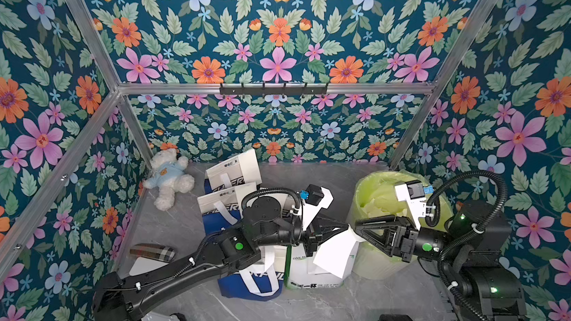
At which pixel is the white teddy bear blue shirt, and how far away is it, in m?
(169, 177), 1.071 m
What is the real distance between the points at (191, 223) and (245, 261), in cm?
58.8
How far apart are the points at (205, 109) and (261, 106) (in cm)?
23.3
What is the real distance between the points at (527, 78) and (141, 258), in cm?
123.8
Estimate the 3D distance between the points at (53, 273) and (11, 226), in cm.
19.3
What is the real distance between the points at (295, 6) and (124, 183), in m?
0.90
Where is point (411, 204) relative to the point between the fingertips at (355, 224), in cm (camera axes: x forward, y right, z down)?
-5.0, 8.7, -4.5
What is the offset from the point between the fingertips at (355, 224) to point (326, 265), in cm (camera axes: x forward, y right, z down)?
3.6, -5.1, 9.4
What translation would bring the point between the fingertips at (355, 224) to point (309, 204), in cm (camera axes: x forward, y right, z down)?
-3.1, -10.1, -4.4
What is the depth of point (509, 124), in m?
0.69
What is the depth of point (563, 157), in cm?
57.0
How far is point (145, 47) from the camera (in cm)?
84.8
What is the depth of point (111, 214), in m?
0.96
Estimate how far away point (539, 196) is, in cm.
62.3
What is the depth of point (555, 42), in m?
0.58
